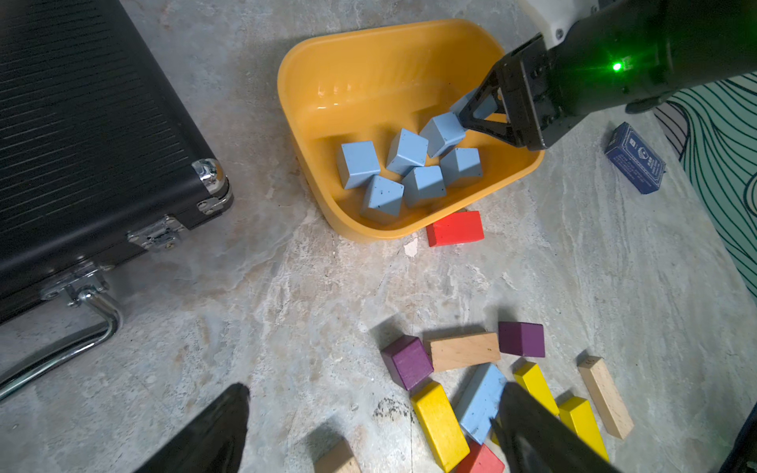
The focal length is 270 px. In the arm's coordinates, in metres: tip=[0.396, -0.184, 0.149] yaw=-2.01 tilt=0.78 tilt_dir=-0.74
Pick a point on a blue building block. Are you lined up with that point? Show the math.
Blue building block: at (442, 130)
Going straight down, the gripper lands at: (327, 349)
Gap right in the picture ≈ 0.109 m
Gap up in the picture ≈ 0.201 m
Picture right, in the arm's axes = (cos(yaw), sin(yaw)) = (cos(-2.01), sin(-2.01)) = (-0.425, -0.905)
Picture up, in the arm's axes = (-sin(yaw), cos(yaw)) = (0.905, -0.425)
Move = gap right × picture right + gap up × picture up = 0.109 × (-0.425, -0.905) + 0.201 × (0.905, -0.425) = (0.136, -0.184) m
Goal = tip + move = (0.396, -0.184) + (0.136, -0.184) = (0.532, -0.368) m
Length of the move = √(0.136² + (-0.184)²) = 0.229 m
Lined up (within 0.02 m)? 0.229 ≥ 0.02, so no
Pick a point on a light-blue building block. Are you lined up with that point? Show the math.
Light-blue building block: at (477, 408)
Going straight down, the gripper lands at: (327, 349)
Gap right in the picture ≈ 0.135 m
Gap up in the picture ≈ -0.050 m
Picture right, in the arm's axes = (cos(yaw), sin(yaw)) = (cos(-2.01), sin(-2.01)) = (-0.425, -0.905)
Picture up, in the arm's axes = (-sin(yaw), cos(yaw)) = (0.905, -0.425)
Move = gap right × picture right + gap up × picture up = 0.135 × (-0.425, -0.905) + (-0.050) × (0.905, -0.425) = (-0.103, -0.101) m
Goal = tip + move = (0.396, -0.184) + (-0.103, -0.101) = (0.293, -0.285) m
Length of the move = √((-0.103)² + (-0.101)²) = 0.144 m
Lined up (within 0.02 m)? 0.144 ≥ 0.02, so no
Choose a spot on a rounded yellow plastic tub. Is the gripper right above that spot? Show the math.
Rounded yellow plastic tub: at (364, 84)
Going straight down, the gripper lands at: (327, 349)
Gap right in the picture ≈ 0.027 m
Gap up in the picture ≈ 0.248 m
Picture right, in the arm's axes = (cos(yaw), sin(yaw)) = (cos(-2.01), sin(-2.01)) = (-0.425, -0.905)
Picture up, in the arm's axes = (-sin(yaw), cos(yaw)) = (0.905, -0.425)
Move = gap right × picture right + gap up × picture up = 0.027 × (-0.425, -0.905) + 0.248 × (0.905, -0.425) = (0.213, -0.130) m
Goal = tip + move = (0.396, -0.184) + (0.213, -0.130) = (0.609, -0.314) m
Length of the move = √(0.213² + (-0.130)²) = 0.250 m
Lined up (within 0.02 m)? 0.250 ≥ 0.02, so no
